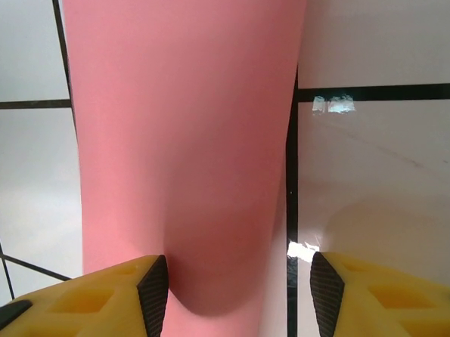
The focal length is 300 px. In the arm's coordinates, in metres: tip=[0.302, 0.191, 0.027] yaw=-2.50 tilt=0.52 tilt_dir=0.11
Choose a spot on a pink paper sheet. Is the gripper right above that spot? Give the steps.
Pink paper sheet: pixel (183, 60)
Going straight down, the gripper lands at: (254, 251)
Offset right in the image ≈ -0.021 m
Offset up in the image ≈ 0.064 m
Image right, in the arm's axes = (cos(yaw), sin(yaw)) = (cos(-2.50), sin(-2.50)) = (-0.801, -0.598)
Image up, in the arm's axes = (-sin(yaw), cos(yaw)) = (0.598, -0.801)
Move = offset right × image right + offset up × image up = -0.021 × (-0.801, -0.598) + 0.064 × (0.598, -0.801) = (0.055, -0.039) m
Goal = tip + move = (0.302, 0.191) + (0.055, -0.039) = (0.357, 0.152) m
Length of the move = √(0.055² + (-0.039)²) = 0.067 m
Lined up (within 0.02 m)? 0.067 ≥ 0.02, so no
